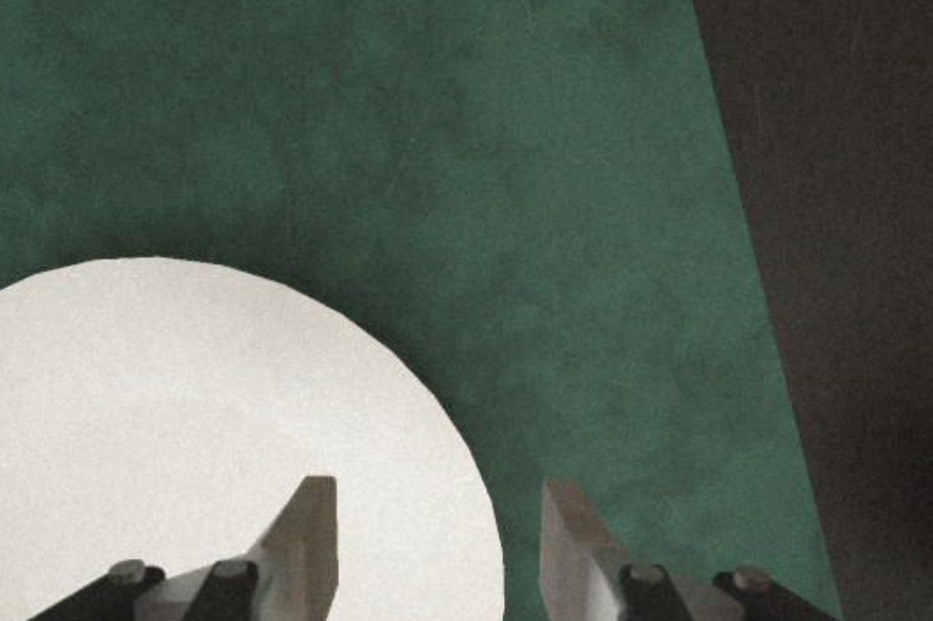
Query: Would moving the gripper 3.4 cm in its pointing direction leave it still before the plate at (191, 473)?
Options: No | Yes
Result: Yes
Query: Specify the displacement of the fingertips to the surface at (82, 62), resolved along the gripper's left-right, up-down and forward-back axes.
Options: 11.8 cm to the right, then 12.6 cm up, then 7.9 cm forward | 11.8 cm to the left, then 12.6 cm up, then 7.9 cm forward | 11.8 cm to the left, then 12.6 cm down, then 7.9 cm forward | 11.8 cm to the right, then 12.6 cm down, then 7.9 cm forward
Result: 11.8 cm to the left, then 12.6 cm up, then 7.9 cm forward
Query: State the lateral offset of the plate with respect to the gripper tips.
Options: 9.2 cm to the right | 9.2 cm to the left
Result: 9.2 cm to the left
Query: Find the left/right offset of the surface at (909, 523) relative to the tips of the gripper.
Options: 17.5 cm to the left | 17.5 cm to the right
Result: 17.5 cm to the right
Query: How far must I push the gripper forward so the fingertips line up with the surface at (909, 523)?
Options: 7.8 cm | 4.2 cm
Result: 7.8 cm
